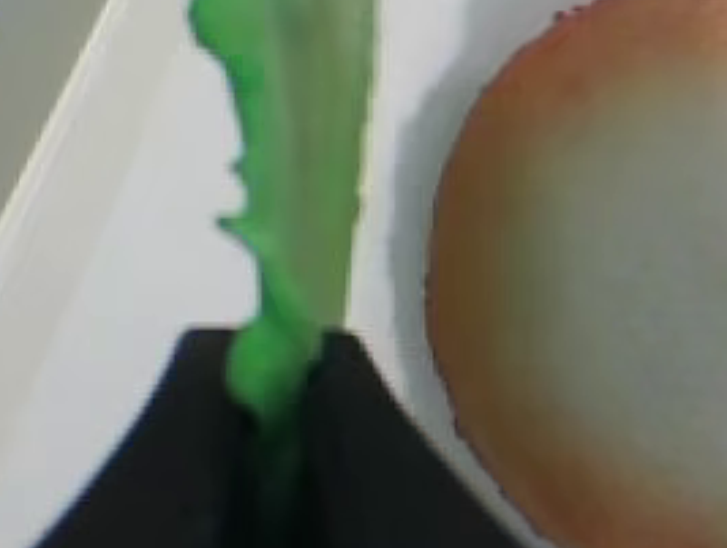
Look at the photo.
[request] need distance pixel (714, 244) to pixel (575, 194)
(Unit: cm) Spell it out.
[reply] two centimetres
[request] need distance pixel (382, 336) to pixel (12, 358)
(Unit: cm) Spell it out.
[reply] nine centimetres
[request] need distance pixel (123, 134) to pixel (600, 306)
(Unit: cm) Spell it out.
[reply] eleven centimetres
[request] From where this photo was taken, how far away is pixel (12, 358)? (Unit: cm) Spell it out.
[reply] twenty-eight centimetres
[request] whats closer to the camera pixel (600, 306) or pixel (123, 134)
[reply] pixel (600, 306)
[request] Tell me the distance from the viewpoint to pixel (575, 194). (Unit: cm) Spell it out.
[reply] twenty-one centimetres
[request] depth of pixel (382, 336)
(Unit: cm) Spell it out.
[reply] twenty-four centimetres
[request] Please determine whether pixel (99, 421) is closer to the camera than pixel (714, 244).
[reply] no
